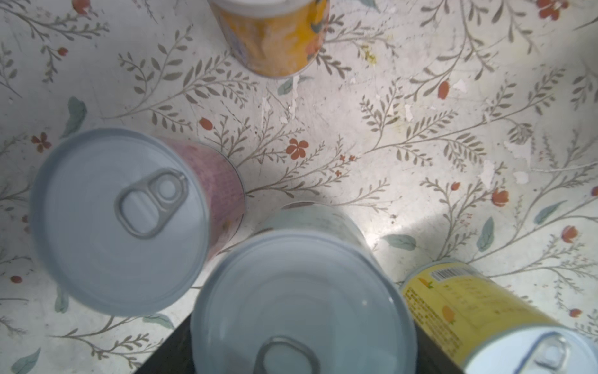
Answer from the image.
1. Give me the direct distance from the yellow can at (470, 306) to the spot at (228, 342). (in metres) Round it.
0.12 m
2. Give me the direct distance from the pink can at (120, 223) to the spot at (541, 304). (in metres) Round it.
0.27 m
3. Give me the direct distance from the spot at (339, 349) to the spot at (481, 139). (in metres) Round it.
0.16 m
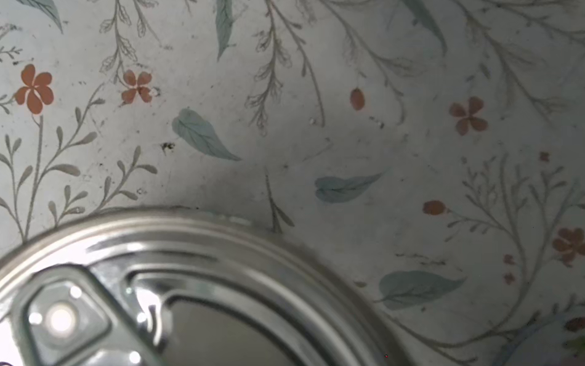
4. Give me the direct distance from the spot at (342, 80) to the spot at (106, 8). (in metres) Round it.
0.10 m
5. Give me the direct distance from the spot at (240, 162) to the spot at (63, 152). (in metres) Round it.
0.08 m
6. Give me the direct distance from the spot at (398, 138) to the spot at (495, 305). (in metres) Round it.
0.07 m
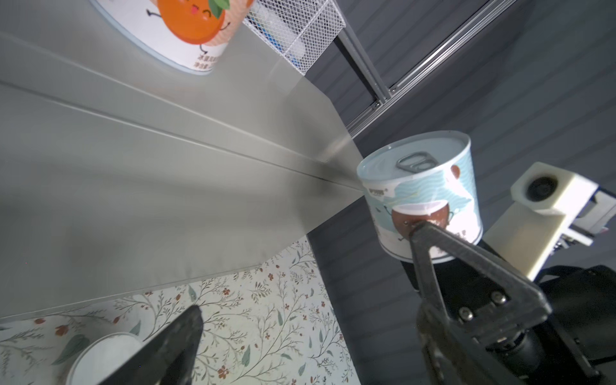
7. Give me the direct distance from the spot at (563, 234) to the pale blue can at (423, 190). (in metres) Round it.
0.12 m
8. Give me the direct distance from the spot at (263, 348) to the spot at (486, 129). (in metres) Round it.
0.71 m
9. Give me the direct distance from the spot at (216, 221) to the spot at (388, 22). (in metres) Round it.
0.57 m
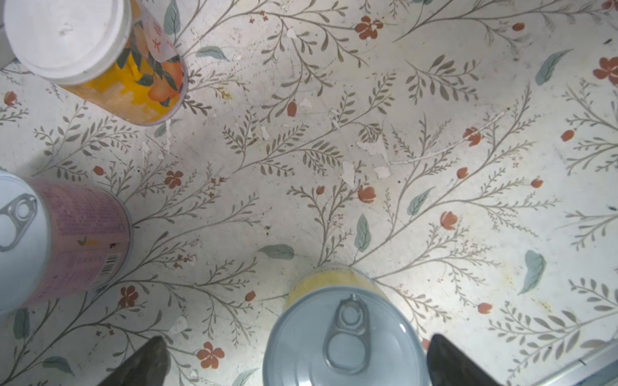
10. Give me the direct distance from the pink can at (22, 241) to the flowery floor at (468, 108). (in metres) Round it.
0.28 m
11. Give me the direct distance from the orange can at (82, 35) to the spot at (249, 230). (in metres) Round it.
0.14 m
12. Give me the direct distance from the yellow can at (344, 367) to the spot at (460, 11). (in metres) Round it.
0.23 m
